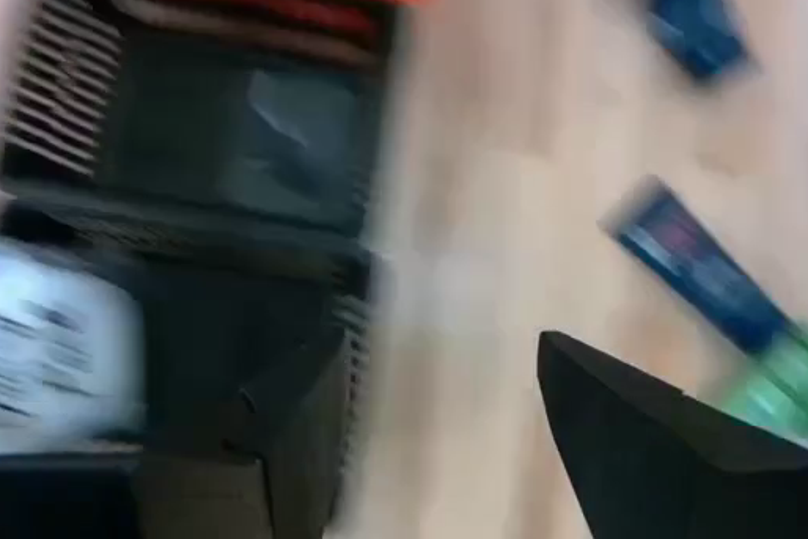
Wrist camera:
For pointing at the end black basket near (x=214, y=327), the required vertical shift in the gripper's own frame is down.
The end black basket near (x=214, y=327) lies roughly 6.7 inches from the fingertips.
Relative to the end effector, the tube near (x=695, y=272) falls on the right.
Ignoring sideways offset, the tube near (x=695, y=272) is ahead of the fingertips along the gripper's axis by 6.2 inches.
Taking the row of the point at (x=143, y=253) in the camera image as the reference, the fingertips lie below it.
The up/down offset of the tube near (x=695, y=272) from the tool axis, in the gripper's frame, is 1.7 inches down.
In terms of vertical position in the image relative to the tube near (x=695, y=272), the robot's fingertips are further down.
